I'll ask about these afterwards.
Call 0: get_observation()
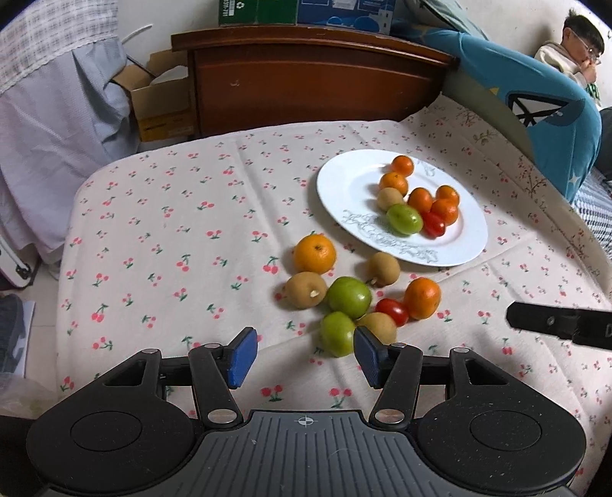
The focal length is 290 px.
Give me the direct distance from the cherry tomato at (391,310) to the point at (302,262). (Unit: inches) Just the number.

3.1

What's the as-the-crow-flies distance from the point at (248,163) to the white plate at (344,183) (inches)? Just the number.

4.8

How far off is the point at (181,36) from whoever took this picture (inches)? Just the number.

11.1

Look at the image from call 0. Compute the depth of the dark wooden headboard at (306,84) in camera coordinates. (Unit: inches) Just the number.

15.7

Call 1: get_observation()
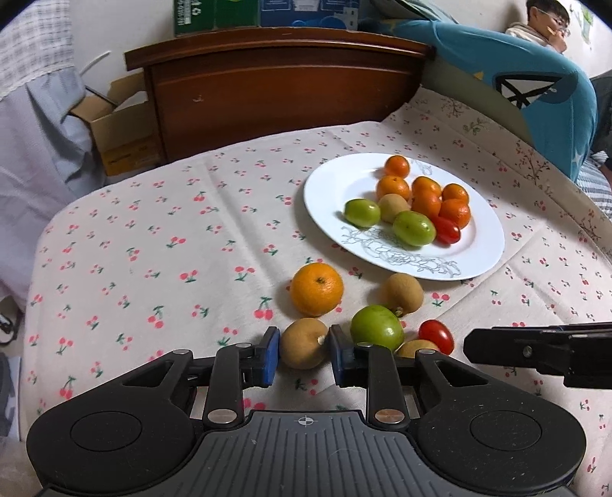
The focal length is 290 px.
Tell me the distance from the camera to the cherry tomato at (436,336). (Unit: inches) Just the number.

6.2

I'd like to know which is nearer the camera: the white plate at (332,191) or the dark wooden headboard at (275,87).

white plate

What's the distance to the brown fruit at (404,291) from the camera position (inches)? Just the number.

6.9

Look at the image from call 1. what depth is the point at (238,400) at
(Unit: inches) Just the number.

2.6

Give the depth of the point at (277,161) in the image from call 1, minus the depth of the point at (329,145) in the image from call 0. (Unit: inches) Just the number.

-2.2

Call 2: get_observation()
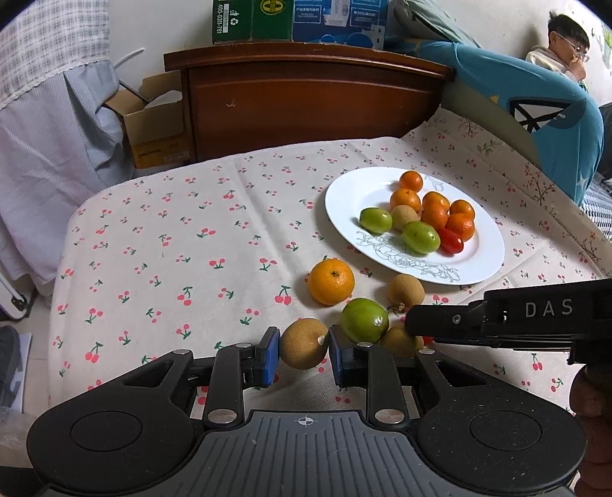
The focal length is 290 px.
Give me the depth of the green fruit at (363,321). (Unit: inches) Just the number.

6.9

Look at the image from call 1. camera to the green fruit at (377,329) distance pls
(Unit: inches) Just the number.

5.7

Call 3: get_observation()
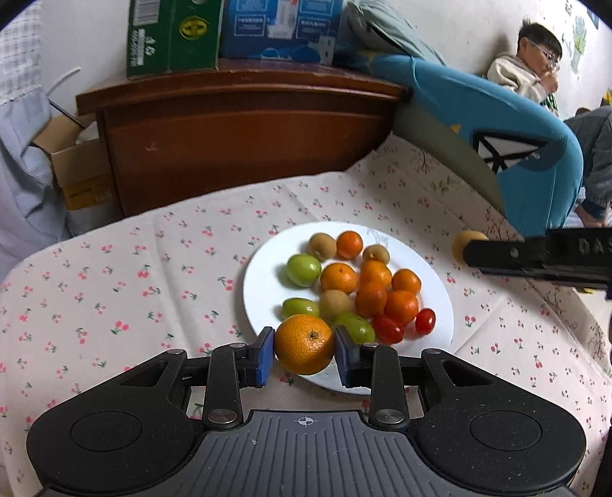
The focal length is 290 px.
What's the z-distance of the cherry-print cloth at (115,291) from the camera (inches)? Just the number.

9.2

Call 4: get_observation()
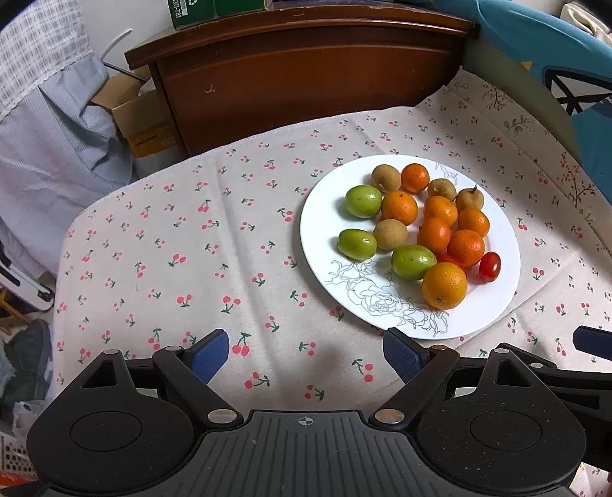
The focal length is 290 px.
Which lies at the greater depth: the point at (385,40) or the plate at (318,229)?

point at (385,40)

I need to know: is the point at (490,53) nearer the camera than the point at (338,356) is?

No.

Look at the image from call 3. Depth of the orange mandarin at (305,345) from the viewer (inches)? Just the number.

5.4

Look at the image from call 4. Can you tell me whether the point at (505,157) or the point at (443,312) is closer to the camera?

point at (443,312)

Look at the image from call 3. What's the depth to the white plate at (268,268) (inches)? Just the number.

10.7

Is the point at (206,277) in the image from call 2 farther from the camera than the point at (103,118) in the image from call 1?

No.

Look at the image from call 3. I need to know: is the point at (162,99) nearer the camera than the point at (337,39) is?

Yes.

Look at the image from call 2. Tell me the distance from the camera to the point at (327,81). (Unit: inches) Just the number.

15.1

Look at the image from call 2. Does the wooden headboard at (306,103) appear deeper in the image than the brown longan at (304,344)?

Yes.

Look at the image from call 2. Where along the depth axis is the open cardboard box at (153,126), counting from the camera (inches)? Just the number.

17.9

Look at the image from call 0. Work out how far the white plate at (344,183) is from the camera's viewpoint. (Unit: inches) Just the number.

12.3

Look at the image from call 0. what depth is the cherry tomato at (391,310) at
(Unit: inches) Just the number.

7.9

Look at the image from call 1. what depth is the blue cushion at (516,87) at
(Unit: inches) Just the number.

10.1

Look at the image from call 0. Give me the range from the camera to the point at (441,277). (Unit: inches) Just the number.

9.7

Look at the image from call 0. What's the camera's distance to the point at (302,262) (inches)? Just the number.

8.8

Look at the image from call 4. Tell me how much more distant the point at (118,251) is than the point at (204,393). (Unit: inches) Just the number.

7.4

